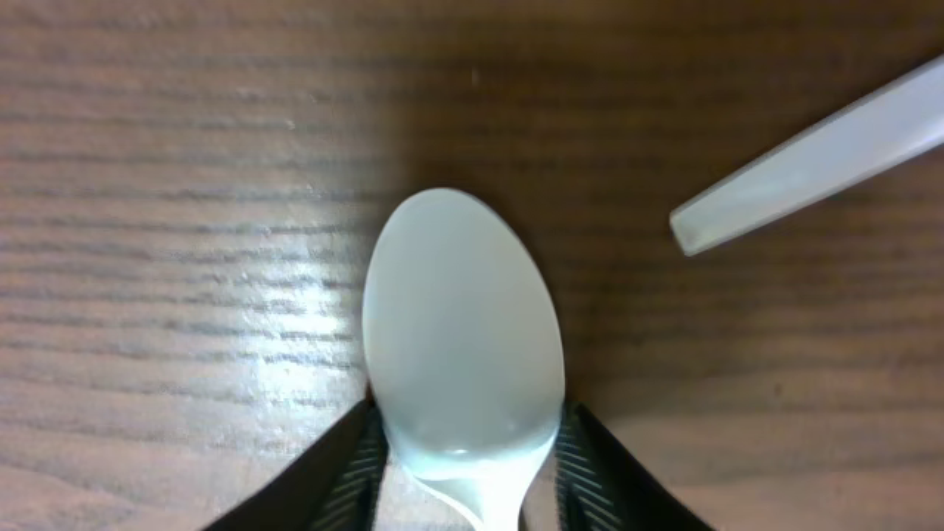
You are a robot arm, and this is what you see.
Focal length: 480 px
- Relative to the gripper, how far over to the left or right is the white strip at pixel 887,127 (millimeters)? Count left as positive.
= -66
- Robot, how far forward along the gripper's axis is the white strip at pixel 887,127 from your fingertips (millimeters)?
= 5
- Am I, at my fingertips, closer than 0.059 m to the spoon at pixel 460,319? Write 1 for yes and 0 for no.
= 1
